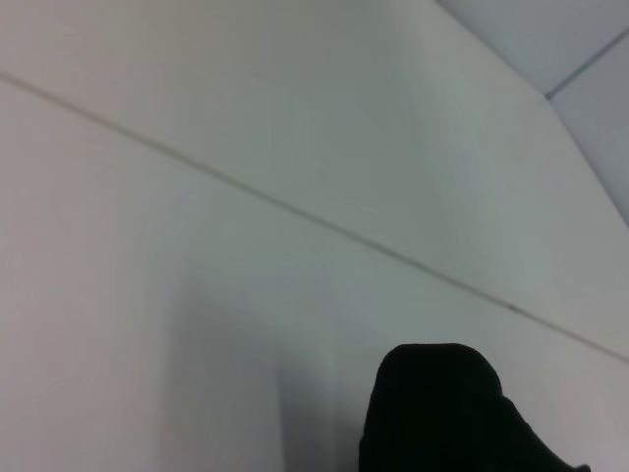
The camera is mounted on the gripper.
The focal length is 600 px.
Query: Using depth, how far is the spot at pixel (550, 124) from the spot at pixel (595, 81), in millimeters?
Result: Roughly 119 mm
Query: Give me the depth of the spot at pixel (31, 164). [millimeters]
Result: Roughly 222 mm
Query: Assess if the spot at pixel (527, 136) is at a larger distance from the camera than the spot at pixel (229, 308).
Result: Yes
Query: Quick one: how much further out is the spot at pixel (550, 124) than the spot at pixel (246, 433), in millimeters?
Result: Roughly 704 mm
